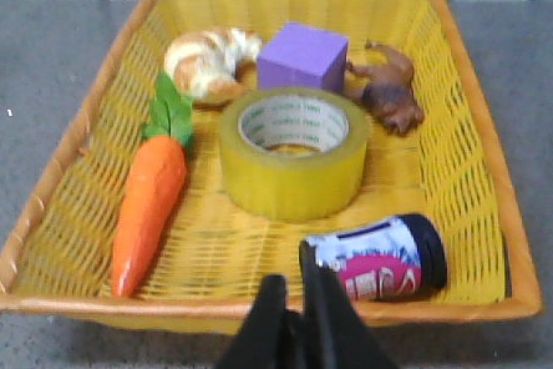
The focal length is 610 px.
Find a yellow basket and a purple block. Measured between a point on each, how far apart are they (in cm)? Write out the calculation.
Yellow basket: at (446, 172), depth ≈ 44.1 cm
Purple block: at (305, 56), depth ≈ 50.3 cm
Gap across the image ≈ 13.6 cm
Depth gap = 50.3 - 44.1 = 6.2 cm
Distance = √(gap across the image² + depth gap²) = √(13.6² + 6.2²) = 14.9 cm
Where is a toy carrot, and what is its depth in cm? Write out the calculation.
Pixel: (158, 172)
Edge pixels: (127, 180), (178, 196)
Span in the image = √((178 - 127)² + (196 - 180)²) = 53 px
True span ≈ 3.7 cm
Depth = focal length · true span / span in the image = 610 · 3.7 / 53 = 42.6 cm
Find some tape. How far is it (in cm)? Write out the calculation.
Pixel: (290, 185)
Edge pixels: (221, 154), (364, 154)
Span in the image = 364 - 221 = 143 px
True span ≈ 10.1 cm
Depth = focal length · true span / span in the image = 610 · 10.1 / 143 = 43.1 cm
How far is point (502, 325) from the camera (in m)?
0.375
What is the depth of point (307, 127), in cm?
49.3
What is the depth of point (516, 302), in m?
0.316
